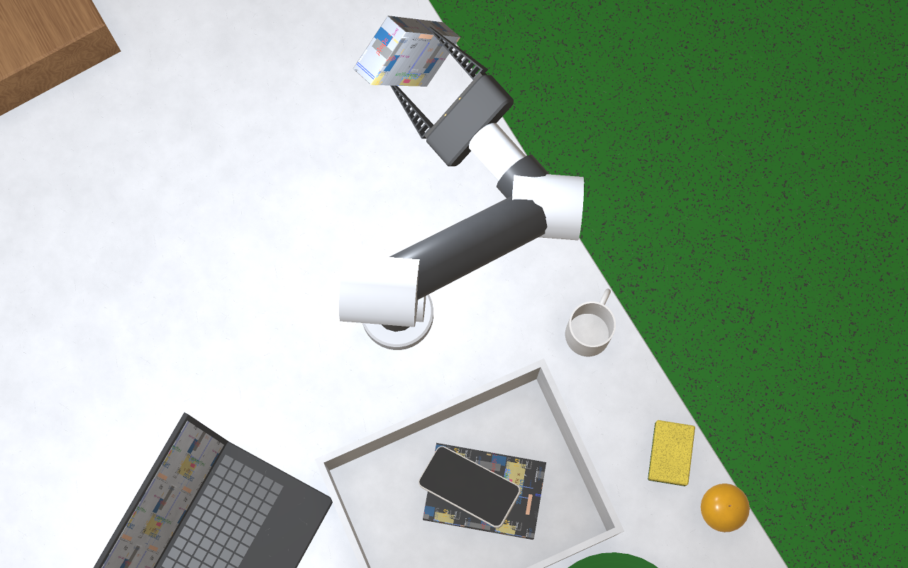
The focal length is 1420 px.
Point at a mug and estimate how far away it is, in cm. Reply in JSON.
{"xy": [591, 327], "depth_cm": 242.2}
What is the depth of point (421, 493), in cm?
235.7
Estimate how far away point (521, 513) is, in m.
2.321
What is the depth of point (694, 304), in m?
3.333
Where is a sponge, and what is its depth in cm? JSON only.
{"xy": [671, 453], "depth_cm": 235.3}
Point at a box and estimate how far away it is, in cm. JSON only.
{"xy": [404, 52], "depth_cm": 209.7}
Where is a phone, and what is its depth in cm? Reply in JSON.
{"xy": [469, 486], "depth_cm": 230.1}
